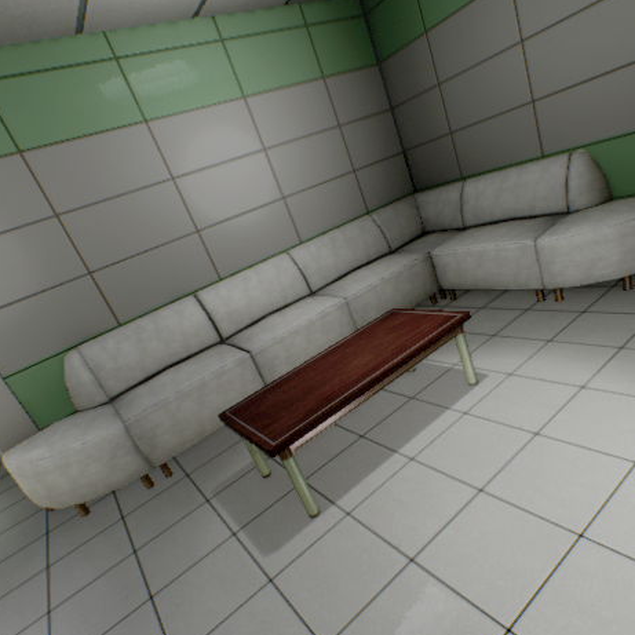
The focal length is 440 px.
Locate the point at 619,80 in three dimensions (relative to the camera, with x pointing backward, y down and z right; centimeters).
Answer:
(-347, -187, 240)

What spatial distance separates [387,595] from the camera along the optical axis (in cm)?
175

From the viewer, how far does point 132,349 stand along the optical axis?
389 centimetres

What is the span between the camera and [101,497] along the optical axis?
357cm

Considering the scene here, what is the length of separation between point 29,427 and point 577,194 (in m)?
5.03

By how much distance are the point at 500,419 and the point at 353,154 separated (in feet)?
12.1

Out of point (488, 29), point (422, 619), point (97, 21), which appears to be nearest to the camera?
point (422, 619)

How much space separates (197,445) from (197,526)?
3.72 feet

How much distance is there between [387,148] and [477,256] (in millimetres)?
2058

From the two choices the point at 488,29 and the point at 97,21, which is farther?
the point at 488,29

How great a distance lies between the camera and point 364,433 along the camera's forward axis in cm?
298

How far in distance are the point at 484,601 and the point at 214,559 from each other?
1466mm

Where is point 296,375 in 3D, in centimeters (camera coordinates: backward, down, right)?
(-298, 40, -13)

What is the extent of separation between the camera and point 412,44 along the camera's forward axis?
4873 millimetres

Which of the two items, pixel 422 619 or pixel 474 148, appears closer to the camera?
pixel 422 619

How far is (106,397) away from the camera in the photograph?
12.3 feet

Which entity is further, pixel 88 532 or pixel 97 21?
pixel 97 21

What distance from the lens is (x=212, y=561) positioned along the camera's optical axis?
2369 millimetres

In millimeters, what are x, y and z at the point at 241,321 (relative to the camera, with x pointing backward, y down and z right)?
(-4305, 58, -713)

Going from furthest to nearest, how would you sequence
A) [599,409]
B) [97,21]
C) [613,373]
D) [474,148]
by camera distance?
[474,148]
[97,21]
[613,373]
[599,409]

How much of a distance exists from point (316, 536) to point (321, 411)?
25.6 inches

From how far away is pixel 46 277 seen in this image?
376 centimetres

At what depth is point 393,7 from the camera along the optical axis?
488 cm
